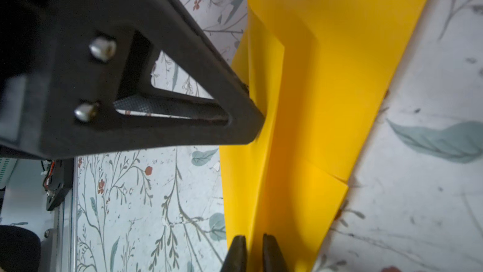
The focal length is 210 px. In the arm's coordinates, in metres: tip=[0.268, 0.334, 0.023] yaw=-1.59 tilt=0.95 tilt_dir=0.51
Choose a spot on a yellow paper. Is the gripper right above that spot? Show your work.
Yellow paper: at (335, 5)
Where the gripper would land: (253, 248)
Offset right in the picture ~ 0.048 m
Offset up in the picture ~ 0.104 m
Picture right, in the arm's axes = (cos(yaw), sin(yaw)) = (cos(-1.59), sin(-1.59)) = (-0.019, -1.000)
Picture up, in the arm's axes = (-sin(yaw), cos(yaw)) = (1.000, -0.019)
Move = offset right * picture right + offset up * picture up = 0.048 * (-0.019, -1.000) + 0.104 * (1.000, -0.019) = (0.103, -0.050) m
Target = tip + move = (0.268, 0.334) + (0.103, -0.050) = (0.371, 0.284) m
Length of the move = sqrt(0.103**2 + (-0.050)**2) = 0.114 m
Lined up (within 0.02 m)? 0.114 >= 0.02, so no
